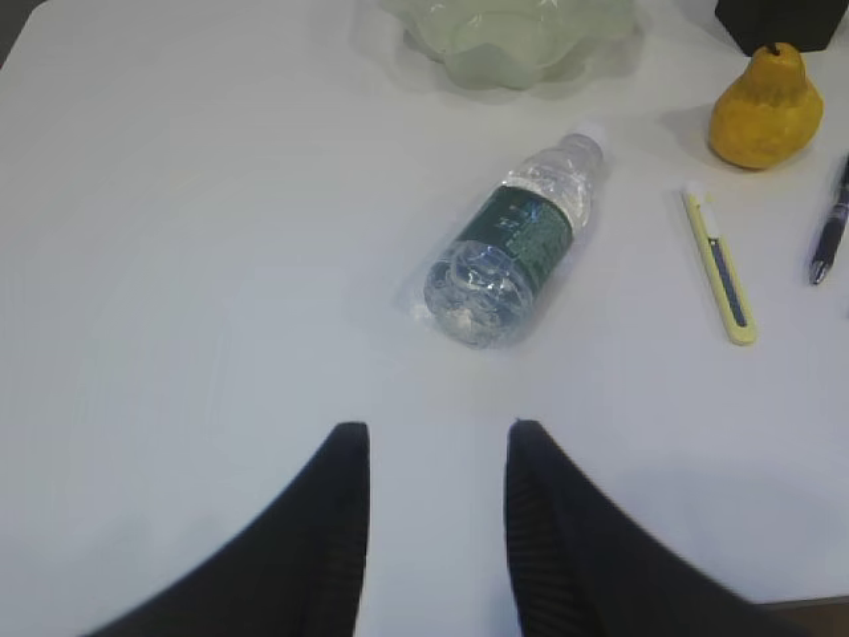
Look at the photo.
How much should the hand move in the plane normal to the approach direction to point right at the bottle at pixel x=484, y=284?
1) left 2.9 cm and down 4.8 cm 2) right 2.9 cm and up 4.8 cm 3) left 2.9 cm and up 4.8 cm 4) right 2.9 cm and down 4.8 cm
4)
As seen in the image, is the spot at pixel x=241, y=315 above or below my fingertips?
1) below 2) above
2)
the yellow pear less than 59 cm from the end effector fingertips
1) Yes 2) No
1)
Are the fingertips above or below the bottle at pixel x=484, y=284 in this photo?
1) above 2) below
2)
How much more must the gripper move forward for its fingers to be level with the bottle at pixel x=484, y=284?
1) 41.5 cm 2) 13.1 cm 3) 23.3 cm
3)
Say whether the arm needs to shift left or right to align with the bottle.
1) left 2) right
2)
